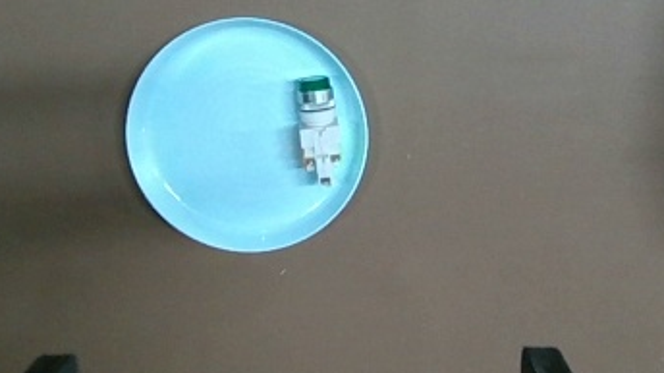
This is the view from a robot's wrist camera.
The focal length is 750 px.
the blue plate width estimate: 18.3cm
